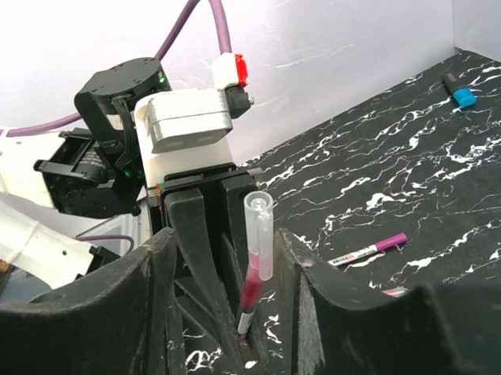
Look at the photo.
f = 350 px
Ignoring sideways offset, the magenta cap is ahead of the fingertips along the tool axis by 16.6 cm.
Measured against the claw, the magenta cap lies right.
